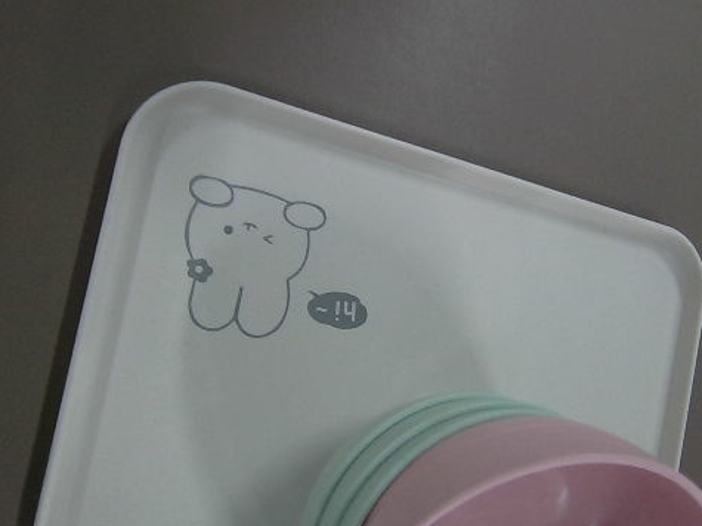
How much extra distance from the camera does the surface at <664, 43> have compared with the surface at <96, 189>? I need it in millimeters. No need to be exact. Say it as you would aloud.
=> One hundred nine millimetres
Looking at this photo, what's the depth of the surface at <351, 427>? I need it in millimeters. No need to be exact. Say it as you would aloud.
=> Three hundred thirty-four millimetres
how far is the surface at <314, 114> from the surface at <686, 126> in real life
I need it in millimeters. No need to be exact. Say it as you would aloud.
=> Two hundred forty millimetres
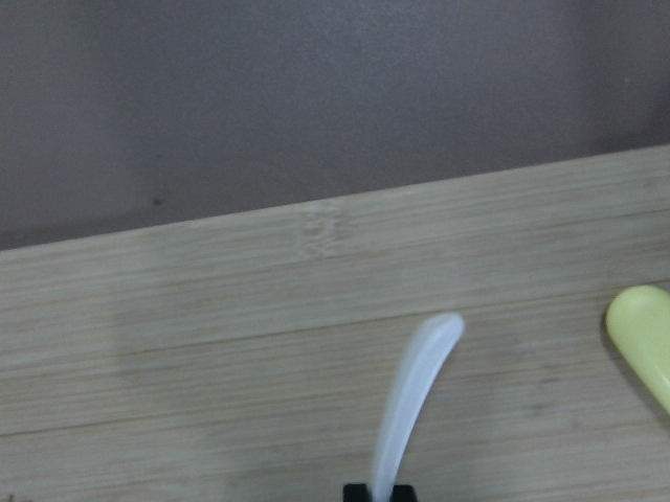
How much extra distance from the camera does the surface at <19, 206> have compared with the surface at <617, 458>? I need it in millimeters. No need to be exact. Say it as you would aloud.
=> Twenty-five millimetres
Looking at this photo, what's the depth of the surface at <396, 365>? I need it in millimeters. No need to be exact. Say it as you would aloud.
=> One hundred fifty-eight millimetres
how far is the surface at <19, 206> from the surface at <396, 365> in real life
I need it in millimeters. No need to be exact. Say it as you would aloud.
=> One hundred fifty millimetres
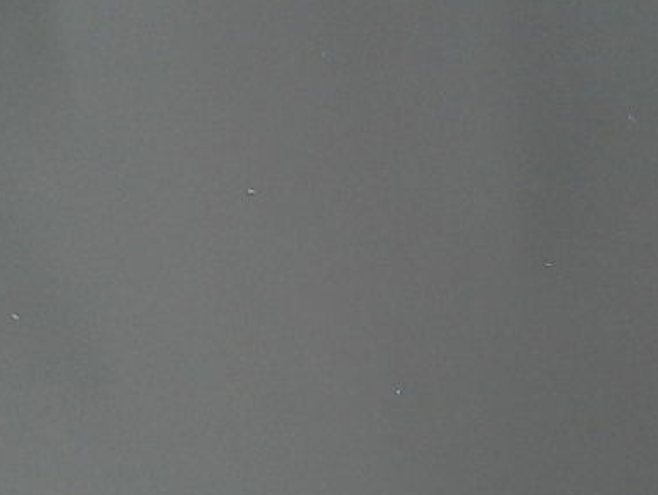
Looking at this photo, what's the depth of the surface at <276, 218>? I need it in millimeters. No need to be exact. Say it as you would aloud.
=> Three hundred five millimetres
how far is the surface at <533, 463> from the surface at <166, 219> in real life
I need it in millimeters. No need to be exact. Say it as you would aloud.
=> One hundred sixty-six millimetres
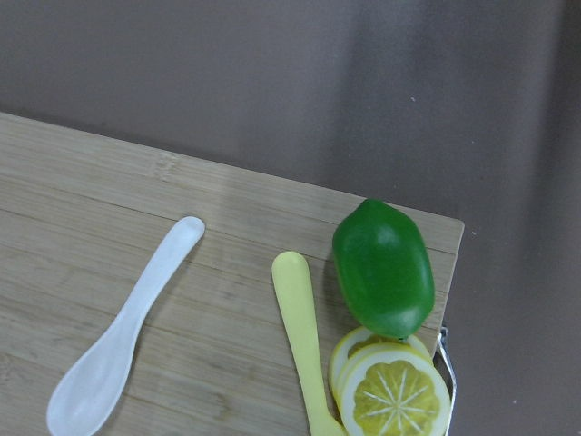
Looking at this photo, what's the depth of the surface at <352, 355>? I need it in millimeters. No need to be exact. Say it as you would aloud.
=> Two hundred thirty-four millimetres
how far is the surface at <522, 240> from the surface at <4, 268> in real life
I need it in millimeters. No need to be exact. Say it as you would aloud.
=> Three hundred twenty-nine millimetres
